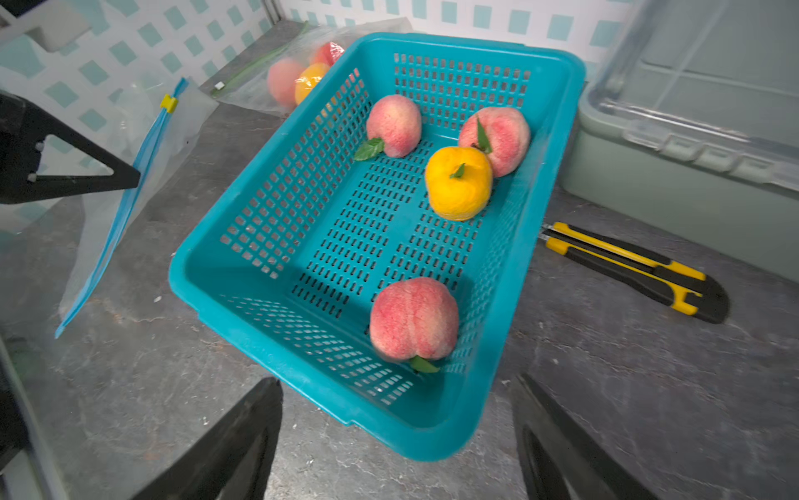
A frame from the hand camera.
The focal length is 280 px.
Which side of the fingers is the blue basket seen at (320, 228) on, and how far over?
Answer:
left 0.096 metres
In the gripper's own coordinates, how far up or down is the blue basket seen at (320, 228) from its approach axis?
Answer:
down 0.056 metres
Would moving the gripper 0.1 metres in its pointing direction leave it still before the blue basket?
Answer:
yes
